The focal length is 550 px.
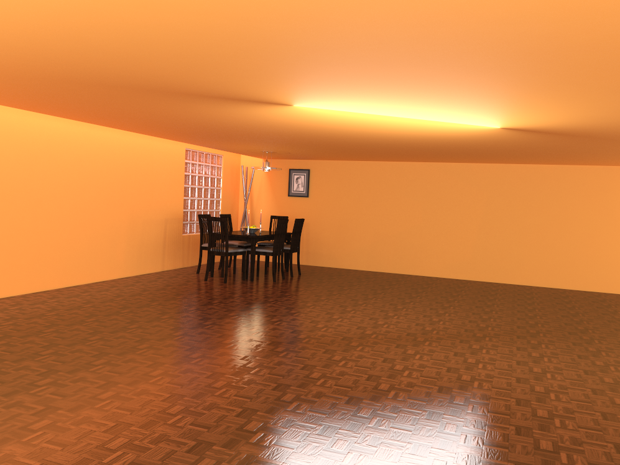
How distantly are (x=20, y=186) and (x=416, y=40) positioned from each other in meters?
4.44

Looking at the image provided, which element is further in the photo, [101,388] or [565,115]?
[565,115]

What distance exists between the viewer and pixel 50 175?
5.59 m

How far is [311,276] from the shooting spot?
7710 millimetres

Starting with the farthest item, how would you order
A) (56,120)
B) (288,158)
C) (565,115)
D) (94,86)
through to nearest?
1. (288,158)
2. (56,120)
3. (565,115)
4. (94,86)

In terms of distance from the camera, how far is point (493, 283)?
793 centimetres

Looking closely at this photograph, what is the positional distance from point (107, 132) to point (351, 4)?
5.12 m

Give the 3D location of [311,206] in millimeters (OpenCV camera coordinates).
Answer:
(20, -430, 8967)

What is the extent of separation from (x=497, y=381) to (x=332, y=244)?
18.3 ft

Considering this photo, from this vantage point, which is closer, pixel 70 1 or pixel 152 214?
pixel 70 1

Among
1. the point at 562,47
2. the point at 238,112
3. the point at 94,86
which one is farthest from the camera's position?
the point at 238,112

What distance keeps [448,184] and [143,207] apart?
4342mm

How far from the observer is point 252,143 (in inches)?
263

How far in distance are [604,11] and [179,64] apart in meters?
1.93

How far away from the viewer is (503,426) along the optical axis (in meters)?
2.69

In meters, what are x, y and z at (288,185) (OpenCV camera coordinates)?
(-0.36, -0.77, 9.09)

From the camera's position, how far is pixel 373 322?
4900 millimetres

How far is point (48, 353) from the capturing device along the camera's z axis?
11.5ft

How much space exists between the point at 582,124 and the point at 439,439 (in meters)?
2.79

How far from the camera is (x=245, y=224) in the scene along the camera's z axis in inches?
370

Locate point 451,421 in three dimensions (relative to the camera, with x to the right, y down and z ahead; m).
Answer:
(0.70, 0.93, 2.72)

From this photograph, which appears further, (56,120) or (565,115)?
(56,120)

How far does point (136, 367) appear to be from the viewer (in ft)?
10.9
